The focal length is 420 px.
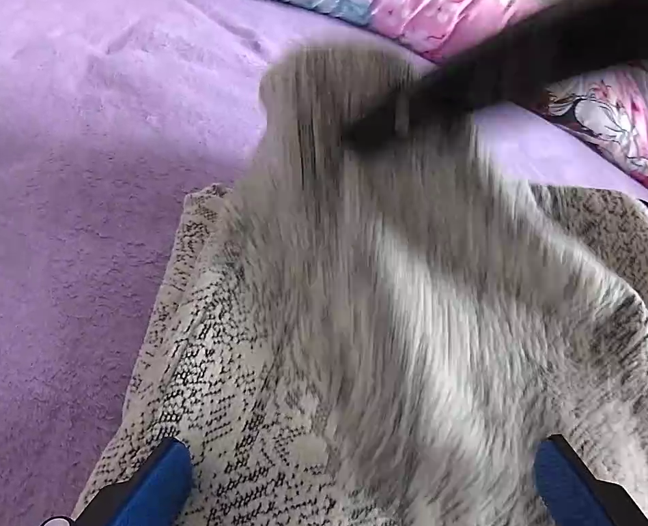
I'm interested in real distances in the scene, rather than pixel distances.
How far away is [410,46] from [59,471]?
2.224 feet

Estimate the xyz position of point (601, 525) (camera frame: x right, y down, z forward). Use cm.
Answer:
(5.3, 4.8, 5.5)

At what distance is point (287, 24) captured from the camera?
19.61 inches

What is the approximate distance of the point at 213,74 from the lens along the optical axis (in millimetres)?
337

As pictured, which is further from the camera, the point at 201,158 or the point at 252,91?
the point at 252,91

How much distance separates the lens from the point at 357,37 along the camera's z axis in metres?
0.550

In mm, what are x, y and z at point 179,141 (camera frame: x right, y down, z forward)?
(-94, -81, 257)

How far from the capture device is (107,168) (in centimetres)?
21.9

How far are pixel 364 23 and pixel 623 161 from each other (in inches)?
20.60

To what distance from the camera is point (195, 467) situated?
100mm

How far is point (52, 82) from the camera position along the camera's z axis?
269 mm

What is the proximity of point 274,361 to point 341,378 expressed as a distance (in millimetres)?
22

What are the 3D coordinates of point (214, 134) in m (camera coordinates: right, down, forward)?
(-0.075, -0.089, 0.274)

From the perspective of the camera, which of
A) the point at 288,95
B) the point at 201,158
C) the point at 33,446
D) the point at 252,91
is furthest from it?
the point at 252,91

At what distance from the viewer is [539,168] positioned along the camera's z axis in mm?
443

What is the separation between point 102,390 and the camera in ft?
0.434

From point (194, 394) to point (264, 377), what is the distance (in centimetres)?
2.3

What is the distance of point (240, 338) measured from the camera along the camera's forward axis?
133 millimetres

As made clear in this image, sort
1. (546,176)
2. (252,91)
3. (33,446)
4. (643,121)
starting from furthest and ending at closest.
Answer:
(643,121), (546,176), (252,91), (33,446)

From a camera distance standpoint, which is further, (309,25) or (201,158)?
(309,25)

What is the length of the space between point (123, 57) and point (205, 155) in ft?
0.583

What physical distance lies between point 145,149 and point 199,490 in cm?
21.3
